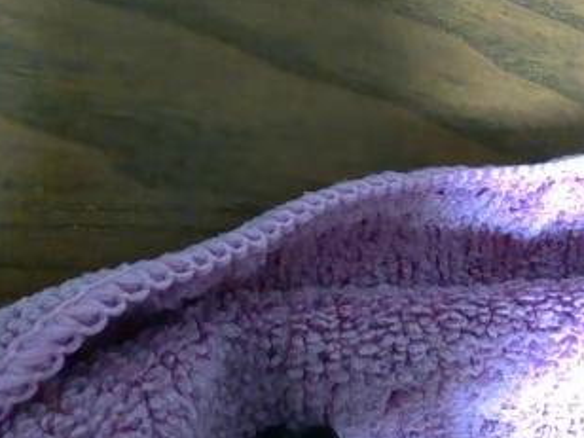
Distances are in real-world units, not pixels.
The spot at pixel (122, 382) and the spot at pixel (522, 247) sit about 2.8 inches from each other.
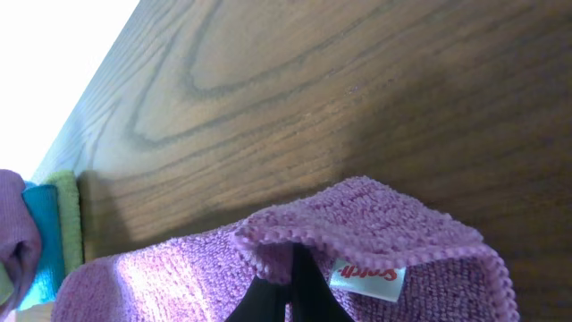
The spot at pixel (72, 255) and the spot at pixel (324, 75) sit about 13.3 inches from each other.
